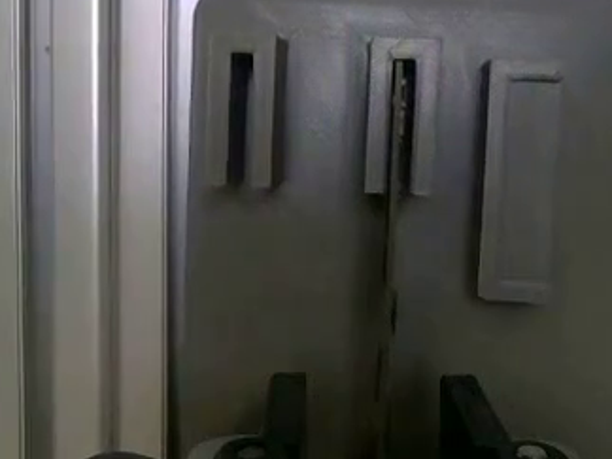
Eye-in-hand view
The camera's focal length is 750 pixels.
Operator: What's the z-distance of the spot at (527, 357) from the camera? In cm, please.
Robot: 19.2 cm.
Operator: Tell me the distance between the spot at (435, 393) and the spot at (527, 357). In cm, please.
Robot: 2.5 cm.
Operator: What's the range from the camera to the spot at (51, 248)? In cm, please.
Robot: 20.3 cm.
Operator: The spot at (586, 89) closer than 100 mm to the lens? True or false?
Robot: False.
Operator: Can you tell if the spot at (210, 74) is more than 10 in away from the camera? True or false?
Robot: False.
